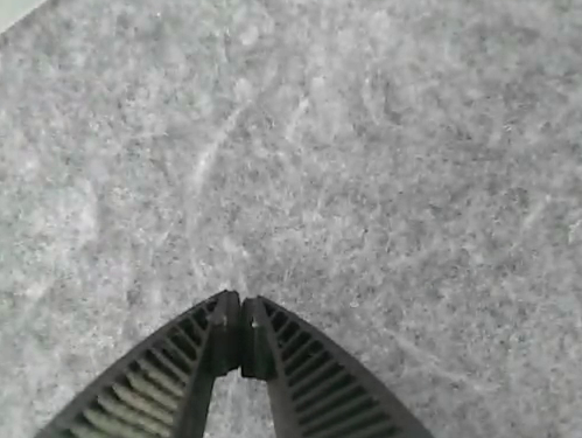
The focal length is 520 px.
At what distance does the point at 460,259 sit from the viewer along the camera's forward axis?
0.475ft

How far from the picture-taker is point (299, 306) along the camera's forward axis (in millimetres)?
142

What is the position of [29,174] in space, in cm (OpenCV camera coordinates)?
(-7.2, -1.2, 14.4)

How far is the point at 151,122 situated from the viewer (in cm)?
14.7

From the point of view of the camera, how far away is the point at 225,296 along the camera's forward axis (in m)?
0.127

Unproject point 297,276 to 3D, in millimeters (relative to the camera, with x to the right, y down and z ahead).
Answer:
(2, 16, 143)

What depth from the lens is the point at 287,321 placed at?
0.384ft

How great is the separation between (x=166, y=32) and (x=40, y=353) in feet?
0.310

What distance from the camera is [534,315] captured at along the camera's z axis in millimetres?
144

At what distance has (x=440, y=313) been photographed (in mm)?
143

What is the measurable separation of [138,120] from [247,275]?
0.053m

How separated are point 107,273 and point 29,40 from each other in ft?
0.230

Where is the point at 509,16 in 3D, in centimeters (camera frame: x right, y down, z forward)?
(6.3, -5.9, 15.4)

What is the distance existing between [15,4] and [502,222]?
151mm

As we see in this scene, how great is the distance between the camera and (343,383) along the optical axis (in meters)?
0.100

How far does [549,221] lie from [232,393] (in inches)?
3.88

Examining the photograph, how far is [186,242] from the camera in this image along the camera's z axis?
0.144m

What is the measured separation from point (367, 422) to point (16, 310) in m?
0.100
